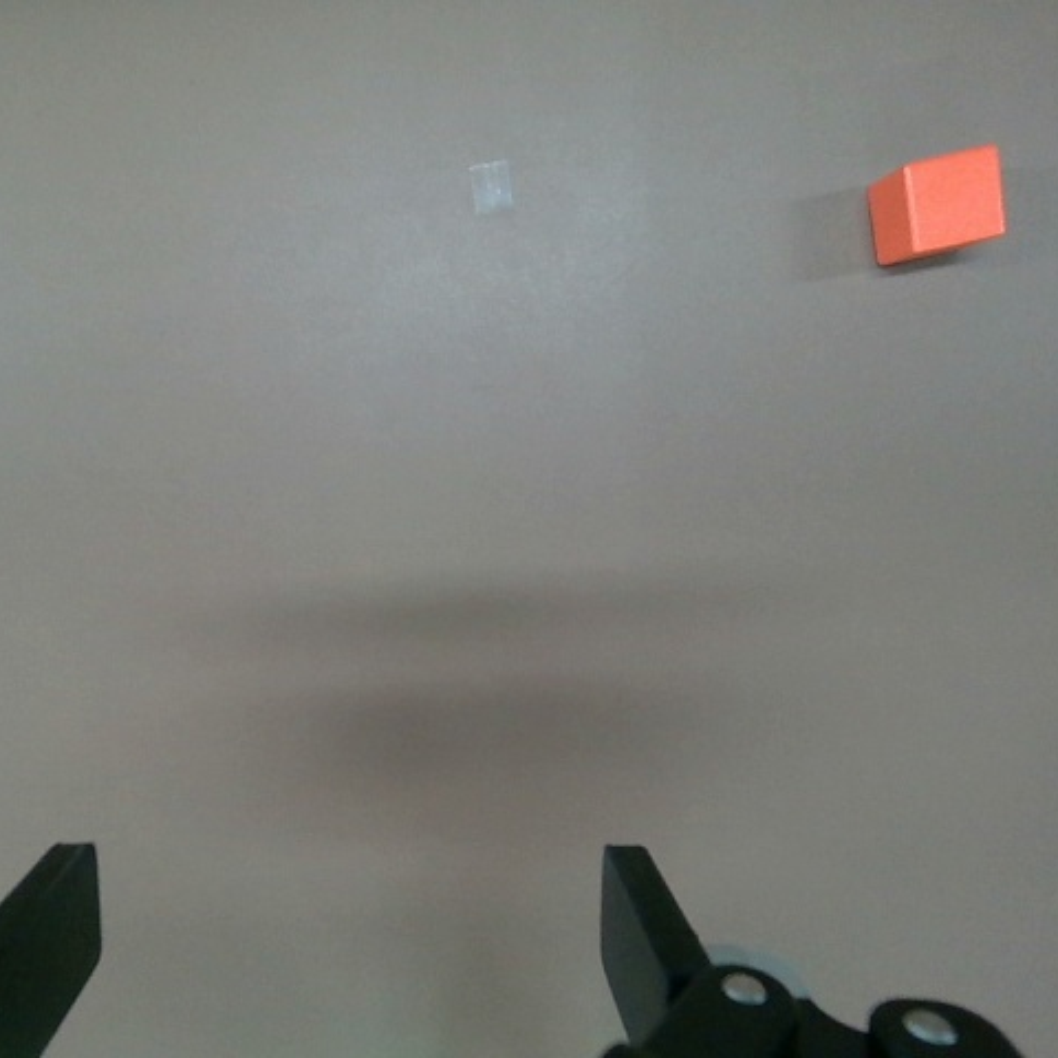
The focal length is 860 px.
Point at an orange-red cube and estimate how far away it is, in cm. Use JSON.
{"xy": [937, 203], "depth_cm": 47.3}
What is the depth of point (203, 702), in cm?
60.8
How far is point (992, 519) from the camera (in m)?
0.540
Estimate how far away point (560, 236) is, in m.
0.537
